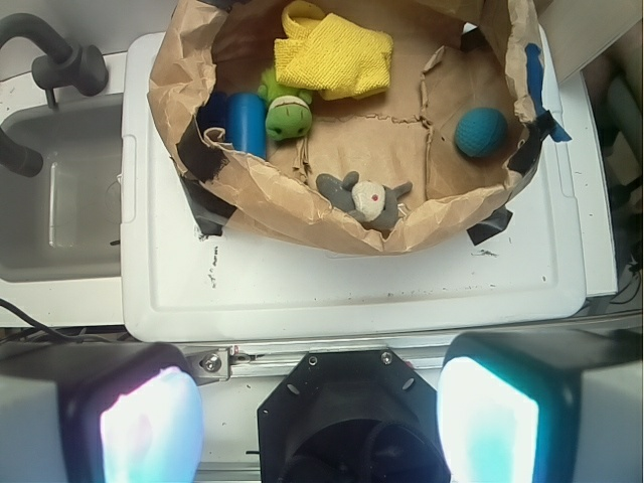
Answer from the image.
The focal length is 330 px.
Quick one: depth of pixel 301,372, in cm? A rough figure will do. roughly 27 cm
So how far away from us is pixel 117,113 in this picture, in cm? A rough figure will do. roughly 33 cm
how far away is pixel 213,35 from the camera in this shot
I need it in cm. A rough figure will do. roughly 21 cm
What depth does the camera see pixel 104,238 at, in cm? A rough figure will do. roughly 37 cm
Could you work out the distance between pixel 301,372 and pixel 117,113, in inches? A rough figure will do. roughly 12 in
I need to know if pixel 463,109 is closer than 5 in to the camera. no
